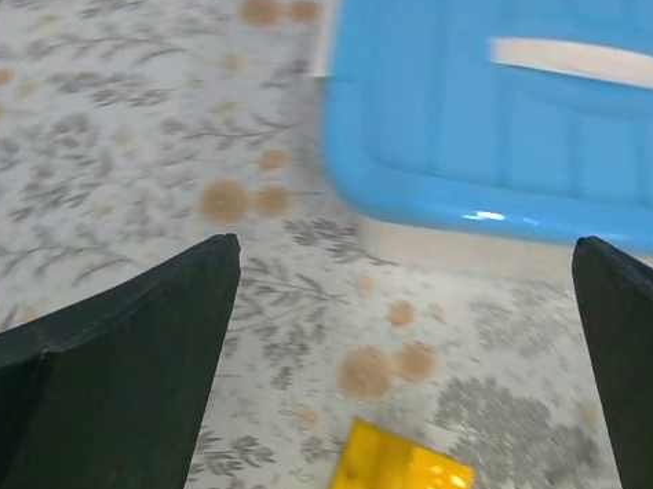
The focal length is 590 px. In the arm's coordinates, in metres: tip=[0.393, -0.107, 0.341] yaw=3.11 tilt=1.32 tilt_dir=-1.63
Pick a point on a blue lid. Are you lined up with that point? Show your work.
Blue lid: pixel (480, 146)
Where the gripper would land if lowered straight down: (352, 388)
Offset right in the picture ≈ 0.059 m
Offset up in the picture ≈ 0.113 m
Picture right, in the arm's axes = (cos(yaw), sin(yaw)) = (cos(3.11), sin(3.11)) = (-1.000, 0.032)
Picture up, in the arm's axes = (-sin(yaw), cos(yaw)) = (-0.032, -1.000)
Move = offset right × picture right + offset up × picture up = 0.059 × (-1.000, 0.032) + 0.113 × (-0.032, -1.000) = (-0.063, -0.111) m
Target = tip + move = (0.393, -0.107) + (-0.063, -0.111) = (0.330, -0.218) m
Length of the move = √((-0.063)² + (-0.111)²) = 0.128 m
Lined up (within 0.02 m)? 0.128 ≥ 0.02, so no
